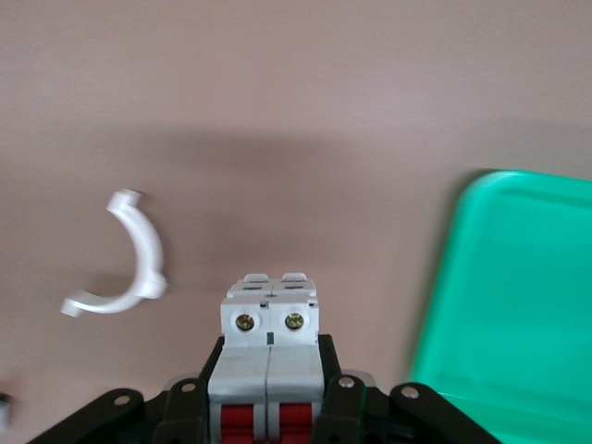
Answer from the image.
**Give the depth of the green tray relative to the camera. (Unit: metres) Leave out the unit. Not visible? Then just say missing.**
0.341

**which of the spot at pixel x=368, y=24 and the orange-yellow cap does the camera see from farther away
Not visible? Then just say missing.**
missing

**how far is it the spot at pixel x=555, y=214 to the spot at pixel x=157, y=39
(Unit: metres) Leave out the unit.**
0.383

**Work out how far the breaker is from the camera's viewpoint. (Unit: metres) Leave out the unit. Not visible? Then just say missing.**
0.129

